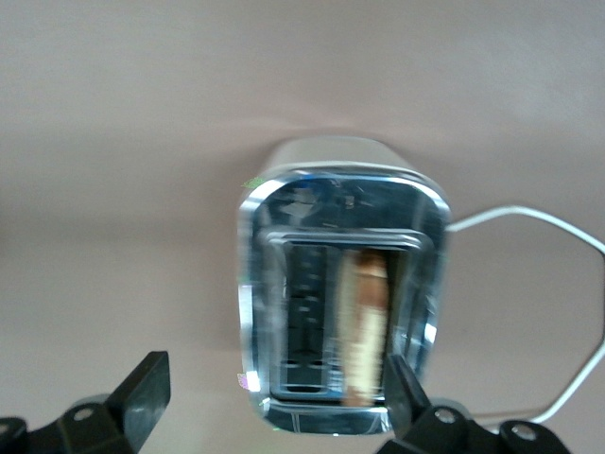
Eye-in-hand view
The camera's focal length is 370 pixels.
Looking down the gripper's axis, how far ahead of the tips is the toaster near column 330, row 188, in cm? 9.2
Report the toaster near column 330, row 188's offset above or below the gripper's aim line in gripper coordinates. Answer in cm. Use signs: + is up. 7.6
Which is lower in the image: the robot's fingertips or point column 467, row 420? point column 467, row 420
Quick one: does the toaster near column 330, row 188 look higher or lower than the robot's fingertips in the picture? higher
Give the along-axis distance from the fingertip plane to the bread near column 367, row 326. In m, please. 0.123
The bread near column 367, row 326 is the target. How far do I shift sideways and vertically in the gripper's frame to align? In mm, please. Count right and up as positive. [61, -33]
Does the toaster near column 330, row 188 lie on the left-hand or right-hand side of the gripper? right
